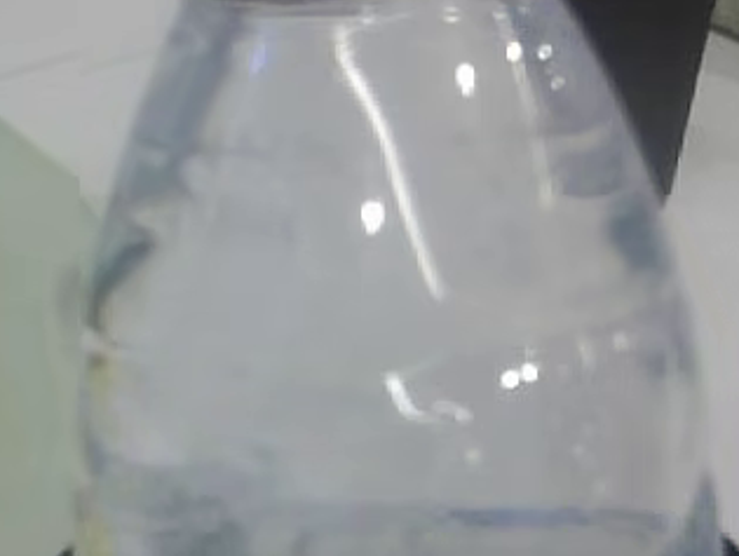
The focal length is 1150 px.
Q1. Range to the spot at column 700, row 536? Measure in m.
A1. 0.106 m.

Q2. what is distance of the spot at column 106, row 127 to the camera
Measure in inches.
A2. 14.4 in.

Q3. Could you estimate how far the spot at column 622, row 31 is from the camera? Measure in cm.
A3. 30.0 cm.

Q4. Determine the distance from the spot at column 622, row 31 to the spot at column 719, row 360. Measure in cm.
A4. 8.8 cm.

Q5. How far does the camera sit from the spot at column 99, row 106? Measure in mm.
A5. 375 mm.

